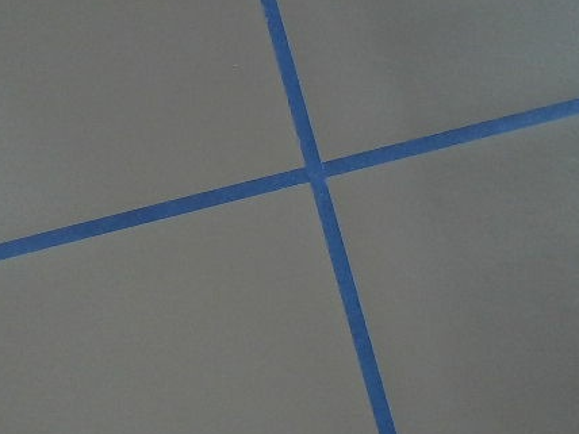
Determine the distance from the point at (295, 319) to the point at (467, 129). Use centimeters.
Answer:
16.1 cm.
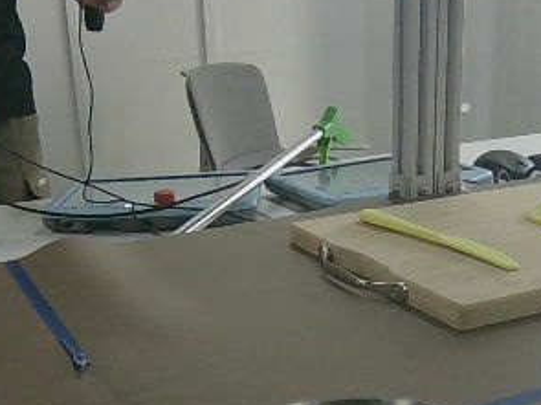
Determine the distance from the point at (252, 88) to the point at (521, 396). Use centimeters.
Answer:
198.2 cm.
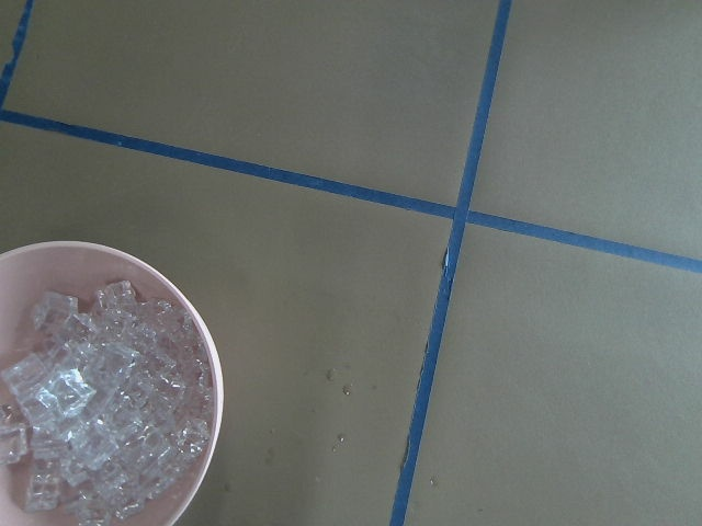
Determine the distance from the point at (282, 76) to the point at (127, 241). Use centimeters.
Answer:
18.8 cm.
